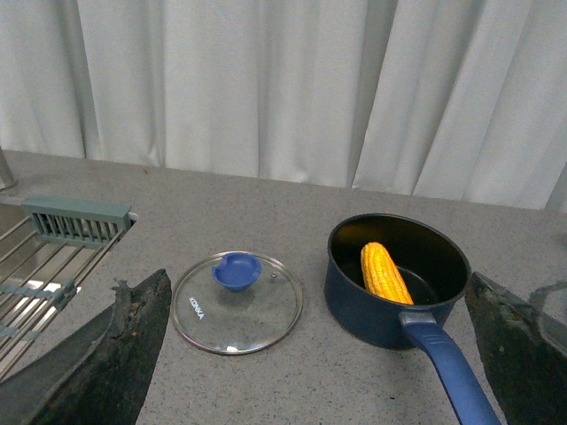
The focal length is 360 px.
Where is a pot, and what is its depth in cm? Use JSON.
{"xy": [434, 267], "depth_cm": 47.5}
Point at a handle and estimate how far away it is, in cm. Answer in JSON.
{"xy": [471, 393], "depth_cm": 26.3}
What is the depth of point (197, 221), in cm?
60.5
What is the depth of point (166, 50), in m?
0.63
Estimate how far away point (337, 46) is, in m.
0.58
